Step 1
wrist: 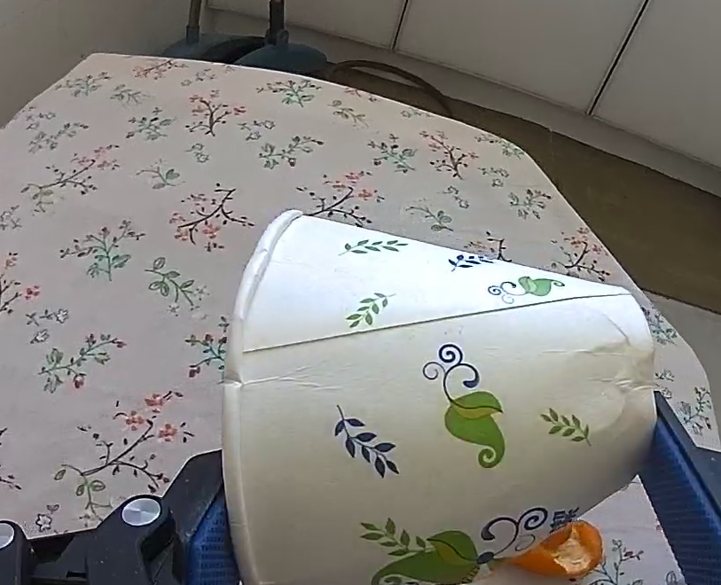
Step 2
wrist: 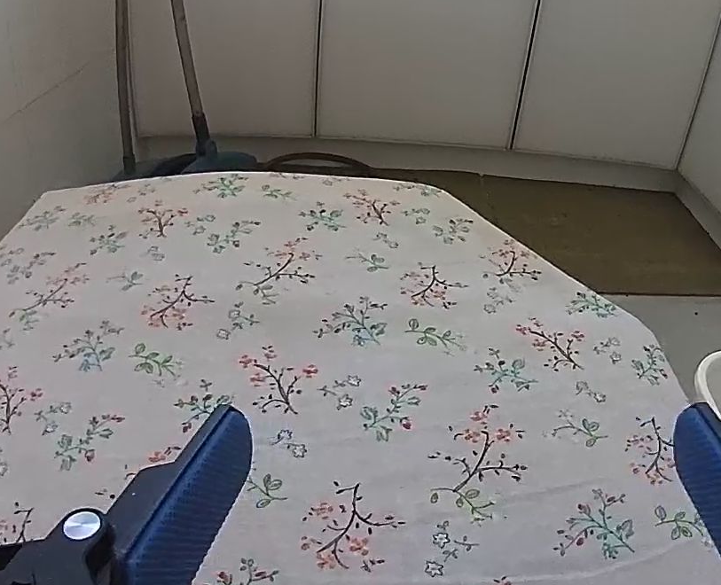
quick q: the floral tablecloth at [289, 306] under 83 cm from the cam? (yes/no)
Yes.
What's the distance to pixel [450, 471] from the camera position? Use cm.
30.3
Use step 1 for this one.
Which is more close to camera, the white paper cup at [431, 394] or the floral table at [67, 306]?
white paper cup
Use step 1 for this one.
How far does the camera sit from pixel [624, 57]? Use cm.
85.0
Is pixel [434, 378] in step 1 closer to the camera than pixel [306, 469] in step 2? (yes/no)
Yes.
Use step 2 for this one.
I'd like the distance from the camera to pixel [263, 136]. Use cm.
107.9
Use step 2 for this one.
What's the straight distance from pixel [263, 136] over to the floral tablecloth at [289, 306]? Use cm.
76.3
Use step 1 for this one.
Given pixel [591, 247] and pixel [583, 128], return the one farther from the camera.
pixel [583, 128]
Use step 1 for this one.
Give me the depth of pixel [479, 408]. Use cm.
9.1
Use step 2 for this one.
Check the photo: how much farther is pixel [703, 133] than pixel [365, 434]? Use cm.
62.6
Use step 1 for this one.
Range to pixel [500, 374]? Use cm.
9.4
